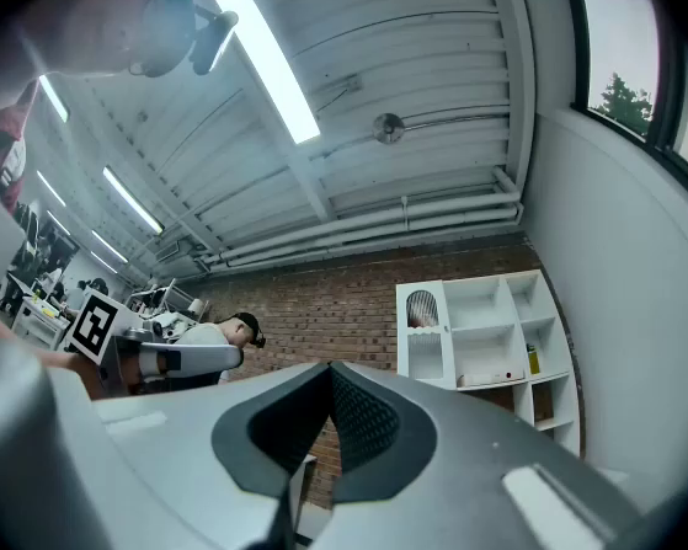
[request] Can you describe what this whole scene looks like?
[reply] It is a tilted, wide-angle view of an indoor workspace with a white ceiling, long bright lights and exposed pipes. A white shelving unit stands by a brick wall, and a person wearing a dark cap is off to the left. Dark gripper fingers fill the bottom of the view, and a window shows a tree at the upper right.
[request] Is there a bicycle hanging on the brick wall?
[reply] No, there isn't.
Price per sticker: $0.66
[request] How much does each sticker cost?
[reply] Each sticker costs $0.66.
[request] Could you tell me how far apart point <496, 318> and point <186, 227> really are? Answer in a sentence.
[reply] Between point <496, 318> and point <186, 227>, the distance is 3.62 metres.
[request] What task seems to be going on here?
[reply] Someone appears to be using a hand-held gripper, but the exact task isn't clear.
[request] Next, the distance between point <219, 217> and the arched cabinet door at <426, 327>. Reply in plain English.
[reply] Straight-line distance, point <219, 217> to the arched cabinet door at <426, 327>: 2.75 metres.
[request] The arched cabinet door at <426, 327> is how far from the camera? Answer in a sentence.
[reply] The arched cabinet door at <426, 327> lies at roughly 1.00 metres from the camera.
